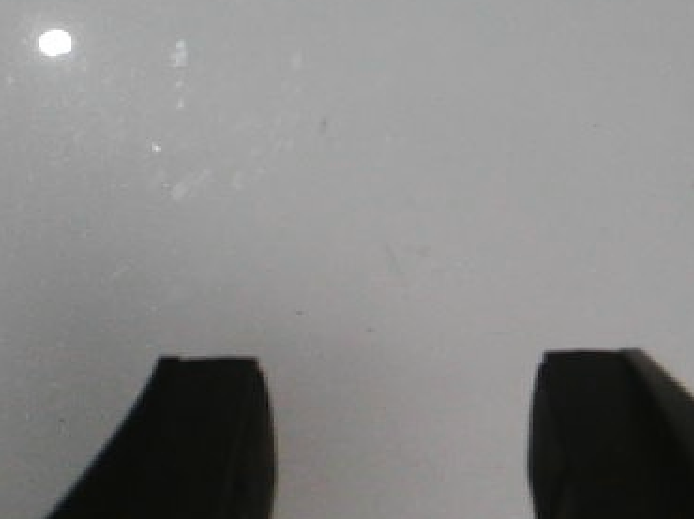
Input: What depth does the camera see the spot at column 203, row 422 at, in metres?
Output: approx. 0.101 metres
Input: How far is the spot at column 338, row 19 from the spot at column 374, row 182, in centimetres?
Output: approx. 7.3 centimetres
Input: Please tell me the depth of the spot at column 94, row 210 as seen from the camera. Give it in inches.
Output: approx. 13.1 inches
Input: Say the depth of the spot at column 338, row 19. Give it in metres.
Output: approx. 0.367 metres
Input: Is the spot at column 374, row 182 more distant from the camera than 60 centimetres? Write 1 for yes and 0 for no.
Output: 0
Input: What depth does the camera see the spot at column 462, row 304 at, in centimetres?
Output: approx. 33.3 centimetres
